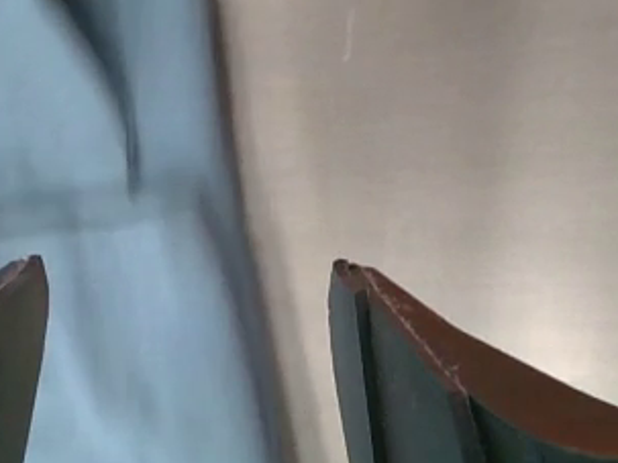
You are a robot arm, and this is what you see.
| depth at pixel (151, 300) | 11.2 inches. |
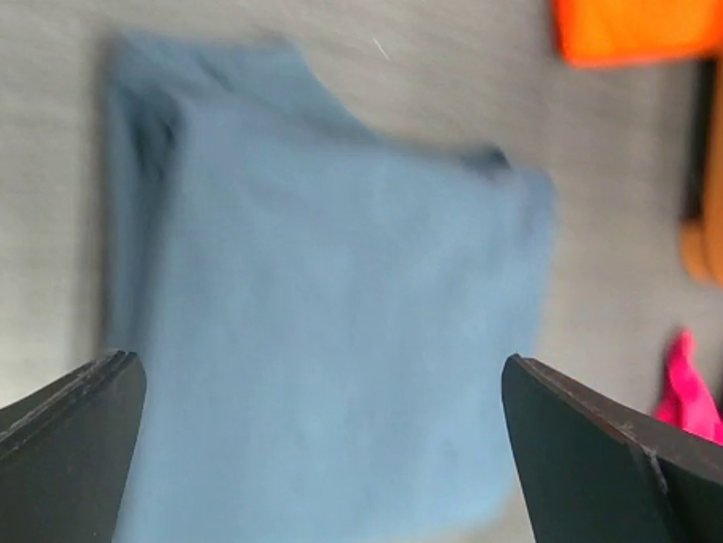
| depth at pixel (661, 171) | 21.6 inches. |
